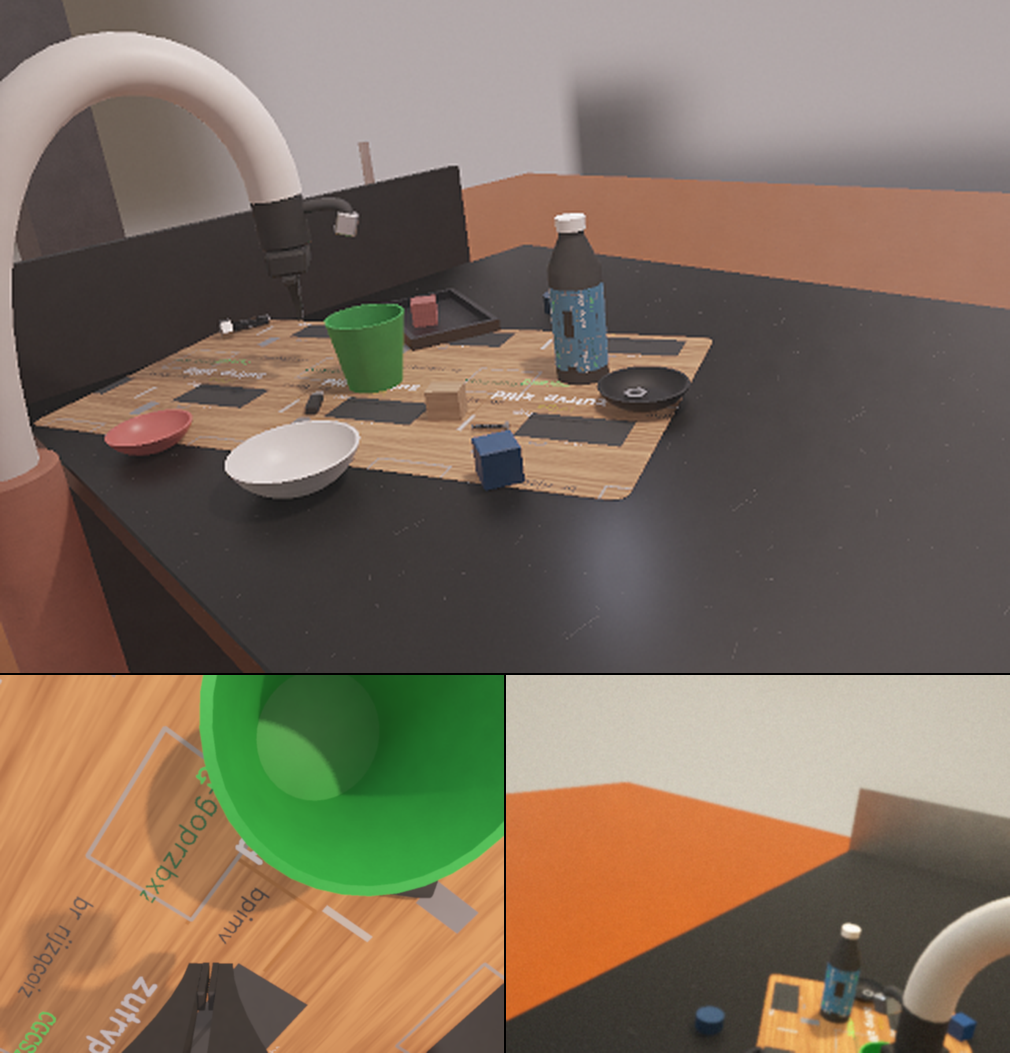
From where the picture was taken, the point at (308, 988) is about 198 mm away.
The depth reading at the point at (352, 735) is 151 mm.
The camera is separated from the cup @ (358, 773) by 156 mm.
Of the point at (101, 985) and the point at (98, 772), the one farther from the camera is the point at (101, 985).
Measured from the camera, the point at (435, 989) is 201 mm away.
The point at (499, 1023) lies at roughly 211 mm from the camera.
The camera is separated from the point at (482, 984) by 200 mm.
